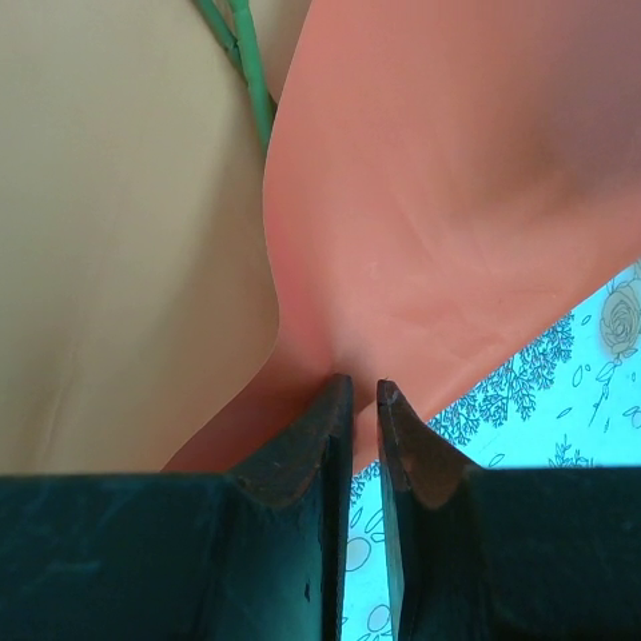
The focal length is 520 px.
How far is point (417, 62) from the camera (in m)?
0.15
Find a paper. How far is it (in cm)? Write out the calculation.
Position in the image: (480, 156)
Edges: (298, 49), (524, 344)
Apparent span = √((524 - 298)² + (344 - 49)²) = 372 px
True span ≈ 12.0 cm
Distance = focal length × true span / apparent span = 520 × 12.0 / 372 = 16.8 cm
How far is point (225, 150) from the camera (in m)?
0.14
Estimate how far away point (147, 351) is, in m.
0.13
